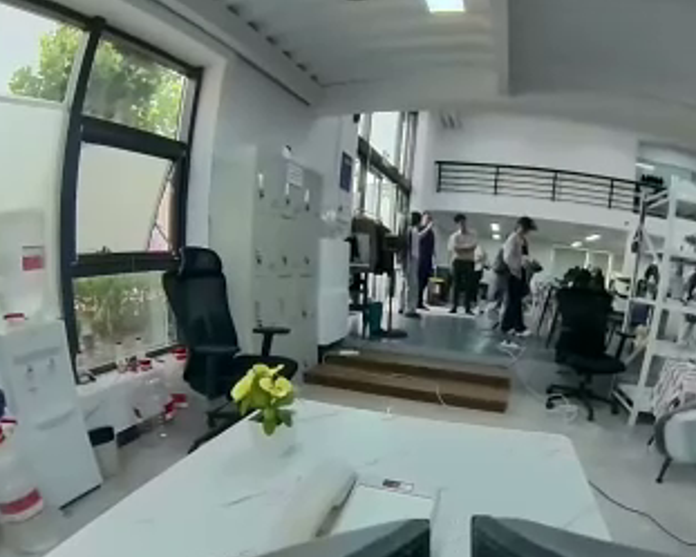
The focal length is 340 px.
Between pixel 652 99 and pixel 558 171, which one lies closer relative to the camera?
pixel 652 99

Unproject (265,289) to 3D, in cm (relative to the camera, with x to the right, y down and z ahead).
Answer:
(-61.0, 7.4, 259.3)

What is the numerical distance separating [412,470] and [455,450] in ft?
0.357

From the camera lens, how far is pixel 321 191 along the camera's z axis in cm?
322.8

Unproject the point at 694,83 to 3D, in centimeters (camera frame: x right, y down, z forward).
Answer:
(257.9, -184.7, 175.4)

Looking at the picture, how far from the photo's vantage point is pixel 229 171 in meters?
2.551

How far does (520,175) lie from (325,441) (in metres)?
4.943

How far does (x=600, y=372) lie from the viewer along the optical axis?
6.779ft

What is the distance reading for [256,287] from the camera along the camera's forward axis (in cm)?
250.9

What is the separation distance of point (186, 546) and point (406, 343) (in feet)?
11.107

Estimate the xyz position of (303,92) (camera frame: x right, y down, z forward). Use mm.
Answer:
(-502, -1842, 3406)

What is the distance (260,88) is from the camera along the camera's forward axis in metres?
2.986

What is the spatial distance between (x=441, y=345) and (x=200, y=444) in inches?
99.21

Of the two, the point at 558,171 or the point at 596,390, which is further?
the point at 558,171

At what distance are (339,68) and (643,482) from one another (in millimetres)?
4154

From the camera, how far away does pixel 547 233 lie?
4507 mm

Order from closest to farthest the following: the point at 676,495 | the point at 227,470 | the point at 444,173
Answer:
the point at 227,470
the point at 676,495
the point at 444,173

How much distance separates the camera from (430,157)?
198.92 inches

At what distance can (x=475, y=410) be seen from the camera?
2319 mm

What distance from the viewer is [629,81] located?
83.64 inches

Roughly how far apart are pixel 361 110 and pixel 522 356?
300.5 cm

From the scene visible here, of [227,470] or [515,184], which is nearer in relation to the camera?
[227,470]

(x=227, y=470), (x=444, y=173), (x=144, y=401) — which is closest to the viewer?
(x=227, y=470)
